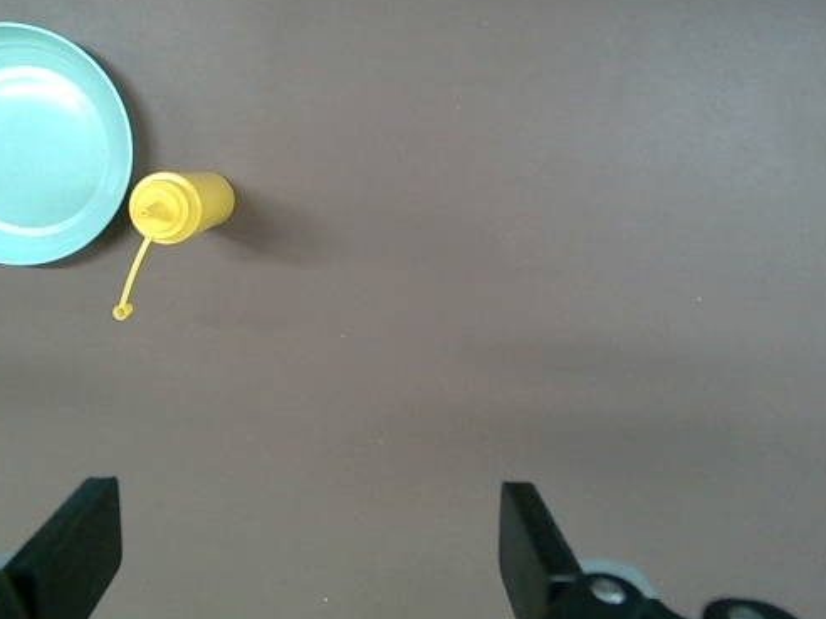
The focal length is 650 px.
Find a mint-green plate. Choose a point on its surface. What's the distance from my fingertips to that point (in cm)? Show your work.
Where the fingertips would meet: at (315, 496), depth ≈ 16.4 cm
Mint-green plate: at (12, 143), depth ≈ 55.2 cm
Ahead = object depth - fingertip depth = 55.2 - 16.4 = 38.8 cm
Right of the fingertips ≈ -28.5 cm
Down from the fingertips ≈ -15.9 cm
Total distance = √(ahead² + right² + down²) = √(38.8² + (-28.5)² + (-15.9)²) = 50.7 cm
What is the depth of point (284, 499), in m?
0.609
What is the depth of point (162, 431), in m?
0.599
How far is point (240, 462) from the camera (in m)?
0.603
